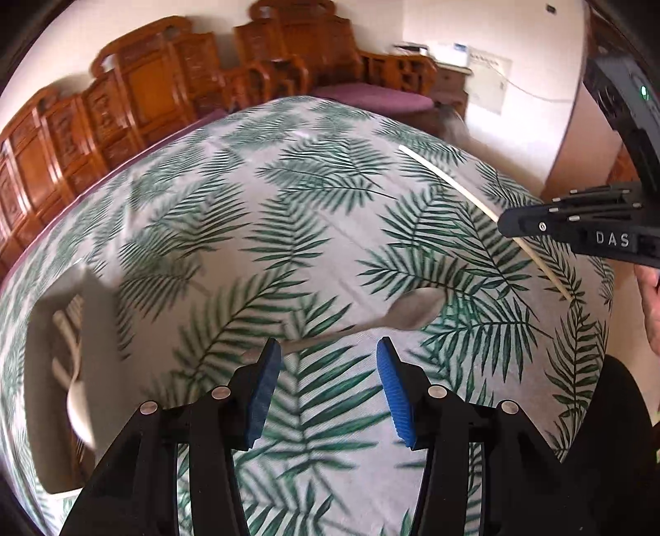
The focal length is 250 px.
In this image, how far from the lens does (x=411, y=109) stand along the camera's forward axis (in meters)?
0.84

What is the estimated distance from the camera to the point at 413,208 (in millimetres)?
246

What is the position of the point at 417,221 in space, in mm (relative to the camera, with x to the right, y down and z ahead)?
(85, -58, 233)

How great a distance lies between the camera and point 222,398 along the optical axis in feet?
0.24

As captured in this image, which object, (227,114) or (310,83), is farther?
(227,114)

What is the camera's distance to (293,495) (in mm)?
107

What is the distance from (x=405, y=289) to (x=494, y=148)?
171.8 centimetres

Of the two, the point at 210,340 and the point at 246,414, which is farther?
the point at 210,340

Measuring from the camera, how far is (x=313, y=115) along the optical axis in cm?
44.2

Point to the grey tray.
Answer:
(103, 330)

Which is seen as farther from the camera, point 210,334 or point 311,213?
point 311,213

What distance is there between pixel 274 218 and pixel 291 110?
0.41m

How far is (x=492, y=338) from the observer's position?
0.518 feet

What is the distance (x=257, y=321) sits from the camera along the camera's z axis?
0.18m

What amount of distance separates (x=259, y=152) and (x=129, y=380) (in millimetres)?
343

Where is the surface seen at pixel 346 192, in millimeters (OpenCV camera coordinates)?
(18, -95, 263)

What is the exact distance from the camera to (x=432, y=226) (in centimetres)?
22.9

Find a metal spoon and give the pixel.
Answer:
(408,313)

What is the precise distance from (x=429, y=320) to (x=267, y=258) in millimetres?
139
